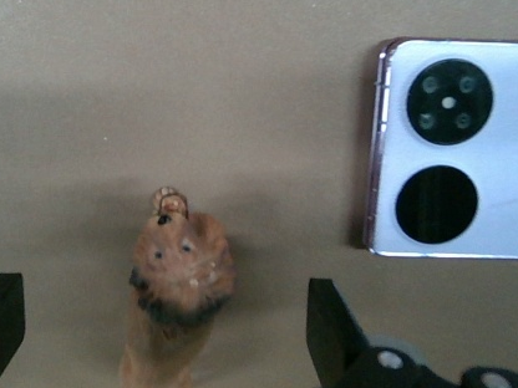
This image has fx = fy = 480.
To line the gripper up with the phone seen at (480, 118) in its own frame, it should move 11.5 cm right and 6.3 cm up.
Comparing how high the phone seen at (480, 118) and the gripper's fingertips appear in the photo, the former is higher.
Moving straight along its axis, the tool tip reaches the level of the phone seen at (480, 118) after 1.9 cm.
